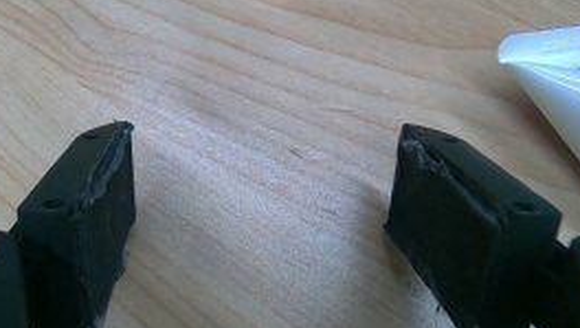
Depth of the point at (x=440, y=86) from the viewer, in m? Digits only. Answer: 0.131
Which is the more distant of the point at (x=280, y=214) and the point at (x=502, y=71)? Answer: point at (x=502, y=71)
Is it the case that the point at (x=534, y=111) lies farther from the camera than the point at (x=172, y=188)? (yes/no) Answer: Yes
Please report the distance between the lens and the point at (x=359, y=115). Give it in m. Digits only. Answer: 0.123
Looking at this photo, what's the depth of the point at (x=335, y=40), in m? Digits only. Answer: 0.134
